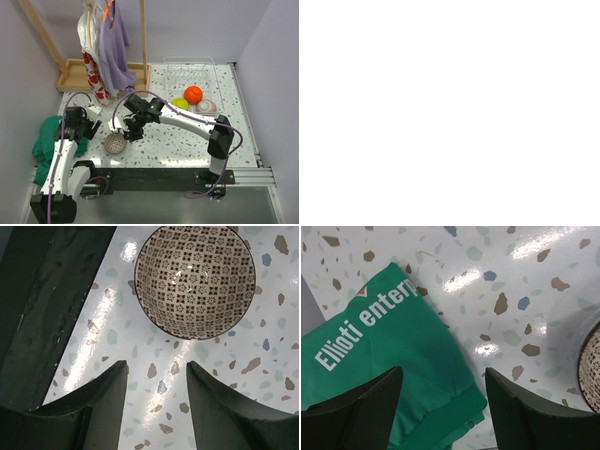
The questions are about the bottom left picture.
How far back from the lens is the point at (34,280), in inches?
I'd estimate 11.3 in.
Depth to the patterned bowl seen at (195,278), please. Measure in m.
Somewhere near 0.264 m.
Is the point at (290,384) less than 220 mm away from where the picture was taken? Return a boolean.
False
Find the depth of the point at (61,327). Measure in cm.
Its depth is about 29.7 cm.
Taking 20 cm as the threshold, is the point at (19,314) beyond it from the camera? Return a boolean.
True
